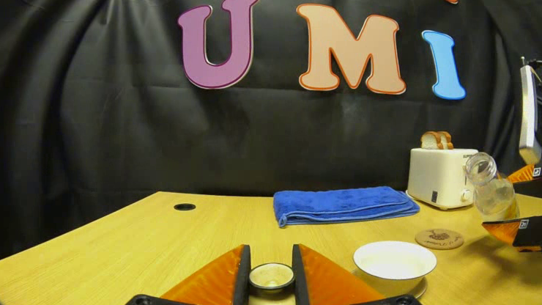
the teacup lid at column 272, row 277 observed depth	10.6 cm
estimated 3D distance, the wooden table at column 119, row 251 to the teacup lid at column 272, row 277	28.1 cm
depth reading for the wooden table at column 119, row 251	25.9 cm
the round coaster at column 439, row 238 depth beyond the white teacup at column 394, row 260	10.4 cm
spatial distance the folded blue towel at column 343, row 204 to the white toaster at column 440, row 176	25.1 cm
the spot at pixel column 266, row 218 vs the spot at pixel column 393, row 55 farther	The spot at pixel column 393, row 55
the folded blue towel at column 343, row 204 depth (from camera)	51.1 cm
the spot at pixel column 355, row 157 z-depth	64.4 cm
